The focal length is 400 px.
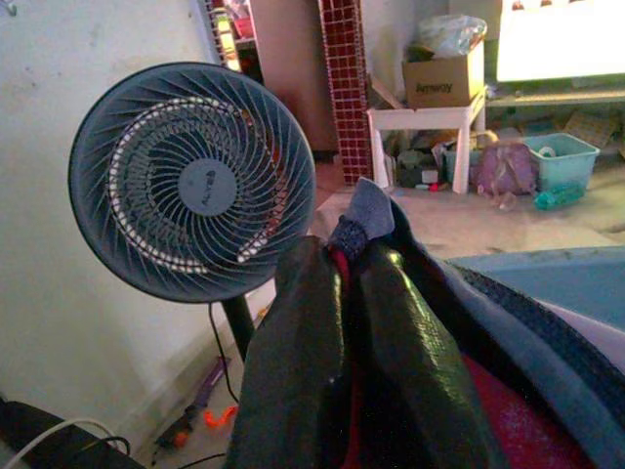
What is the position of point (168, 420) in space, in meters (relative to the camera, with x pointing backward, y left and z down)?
(-1.019, 0.378, 0.490)

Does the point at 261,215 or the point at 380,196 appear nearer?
the point at 380,196

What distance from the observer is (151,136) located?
0.441 meters

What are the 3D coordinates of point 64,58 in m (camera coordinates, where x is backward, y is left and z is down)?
(-0.719, 0.457, -0.322)

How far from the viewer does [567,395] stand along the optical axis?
0.075 metres

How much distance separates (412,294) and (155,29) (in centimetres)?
99.4

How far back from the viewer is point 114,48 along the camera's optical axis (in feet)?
2.622

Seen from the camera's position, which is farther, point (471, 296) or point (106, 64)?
point (106, 64)

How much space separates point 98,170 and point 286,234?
0.220m

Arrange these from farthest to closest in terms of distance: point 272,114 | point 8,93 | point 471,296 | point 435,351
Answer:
point 8,93 → point 272,114 → point 471,296 → point 435,351

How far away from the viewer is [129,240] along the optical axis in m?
0.437

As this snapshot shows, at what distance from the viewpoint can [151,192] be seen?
1.462ft

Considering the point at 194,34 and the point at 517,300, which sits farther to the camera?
the point at 194,34

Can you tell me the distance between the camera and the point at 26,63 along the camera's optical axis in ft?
2.187

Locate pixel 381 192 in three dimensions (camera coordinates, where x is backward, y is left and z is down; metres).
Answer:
(-0.093, -0.016, -0.009)

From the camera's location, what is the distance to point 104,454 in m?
0.481

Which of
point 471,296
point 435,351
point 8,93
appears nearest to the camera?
point 435,351

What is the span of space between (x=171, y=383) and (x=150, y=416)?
3.54 inches

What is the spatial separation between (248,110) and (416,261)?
1.353 feet

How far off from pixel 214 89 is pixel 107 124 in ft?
0.396

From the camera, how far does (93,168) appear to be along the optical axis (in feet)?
1.370

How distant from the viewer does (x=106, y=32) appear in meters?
0.781

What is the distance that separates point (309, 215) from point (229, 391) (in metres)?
0.773
